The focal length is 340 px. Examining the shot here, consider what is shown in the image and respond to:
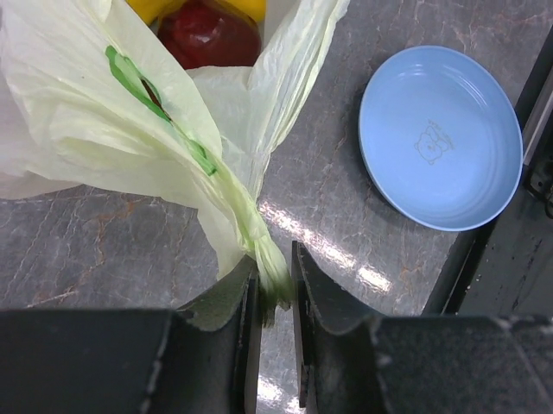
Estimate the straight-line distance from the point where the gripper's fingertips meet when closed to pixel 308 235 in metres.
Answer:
0.18

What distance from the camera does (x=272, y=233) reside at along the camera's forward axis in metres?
0.32

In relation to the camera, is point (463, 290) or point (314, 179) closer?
point (314, 179)

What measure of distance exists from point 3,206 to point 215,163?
0.779 ft

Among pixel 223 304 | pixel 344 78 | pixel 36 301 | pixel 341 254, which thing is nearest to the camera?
pixel 223 304

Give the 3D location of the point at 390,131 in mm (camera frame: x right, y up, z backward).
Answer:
(116, 81, -357)

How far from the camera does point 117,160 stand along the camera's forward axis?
5.72 inches

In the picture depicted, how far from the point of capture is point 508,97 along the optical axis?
41.5 cm

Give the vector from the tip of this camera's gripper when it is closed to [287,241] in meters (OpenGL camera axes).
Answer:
(0.007, -0.012, -0.172)

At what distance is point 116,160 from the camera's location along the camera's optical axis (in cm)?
14.5

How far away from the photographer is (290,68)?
6.34 inches

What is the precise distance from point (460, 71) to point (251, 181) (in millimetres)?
344

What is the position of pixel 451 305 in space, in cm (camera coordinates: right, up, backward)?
(18.4, -10.6, -36.4)

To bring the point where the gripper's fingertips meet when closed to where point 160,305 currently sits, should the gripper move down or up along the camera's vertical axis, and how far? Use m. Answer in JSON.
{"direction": "down", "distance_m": 0.064}

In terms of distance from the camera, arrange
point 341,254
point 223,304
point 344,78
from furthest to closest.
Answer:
point 344,78 > point 341,254 > point 223,304

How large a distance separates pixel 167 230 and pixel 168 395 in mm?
272

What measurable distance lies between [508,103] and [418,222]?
18.5 centimetres

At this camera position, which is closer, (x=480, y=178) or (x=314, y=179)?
(x=314, y=179)

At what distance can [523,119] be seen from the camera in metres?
0.42

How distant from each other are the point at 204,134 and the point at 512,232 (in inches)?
15.55

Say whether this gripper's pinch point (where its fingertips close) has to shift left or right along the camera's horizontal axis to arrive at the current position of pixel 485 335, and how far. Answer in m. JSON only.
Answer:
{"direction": "right", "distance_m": 0.021}

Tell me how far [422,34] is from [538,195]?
236 millimetres

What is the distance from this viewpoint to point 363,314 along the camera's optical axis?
77 millimetres

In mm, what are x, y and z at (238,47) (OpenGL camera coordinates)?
(-35, 129, -270)

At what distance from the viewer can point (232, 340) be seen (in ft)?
0.24

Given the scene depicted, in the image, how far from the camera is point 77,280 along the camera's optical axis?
27.3 cm
